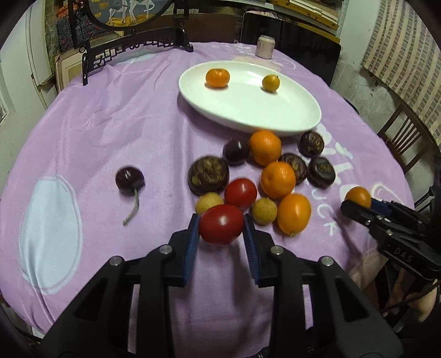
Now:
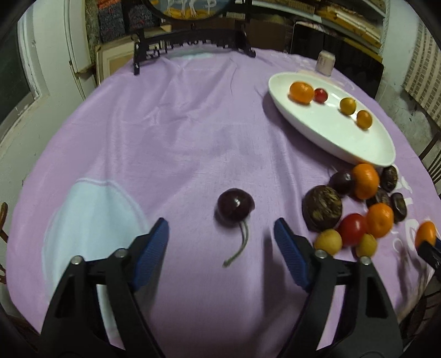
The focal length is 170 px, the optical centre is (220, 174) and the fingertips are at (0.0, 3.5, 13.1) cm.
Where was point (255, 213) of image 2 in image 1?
[149, 183]
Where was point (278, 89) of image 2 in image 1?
[195, 79]
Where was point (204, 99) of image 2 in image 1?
[128, 100]
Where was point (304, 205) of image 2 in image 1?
[189, 173]
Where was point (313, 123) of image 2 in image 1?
[214, 103]
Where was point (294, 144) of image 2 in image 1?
[198, 125]
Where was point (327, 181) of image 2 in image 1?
[221, 152]
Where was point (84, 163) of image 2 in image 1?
[42, 166]
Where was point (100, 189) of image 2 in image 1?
[52, 183]
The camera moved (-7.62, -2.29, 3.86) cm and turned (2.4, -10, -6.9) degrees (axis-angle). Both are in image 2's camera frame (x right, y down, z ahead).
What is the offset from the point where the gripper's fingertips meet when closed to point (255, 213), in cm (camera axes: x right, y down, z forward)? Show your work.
Same point in image 1: (149, 183)
Lens distortion: too large to triangulate
Depth ≈ 14.0 cm
Right of the camera = (x − centre x) × depth / focal length = (255 − 220) × 14.0 / 170 = 2.9 cm
Down from the camera = (y − centre y) × depth / focal length = (213 − 174) × 14.0 / 170 = 3.2 cm
From the fingertips = (right, down, depth) − fingertips = (2.9, 3.2, 14.0) − (0.0, 3.5, 13.1) = (2.9, -0.3, 0.9) cm
Between the fingers? maybe
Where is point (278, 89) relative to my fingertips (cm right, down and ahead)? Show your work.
Same point in image 1: (195, 79)
Lens distortion: too large to triangulate
Depth ≈ 24.8 cm
Right of the camera ≈ 9.7 cm
Down from the camera ≈ -14.3 cm
From the fingertips = (right, down, depth) − fingertips = (9.7, -14.3, 24.8) − (0.0, 3.5, 13.1) = (9.7, -17.8, 11.7) cm
Between the fingers? no
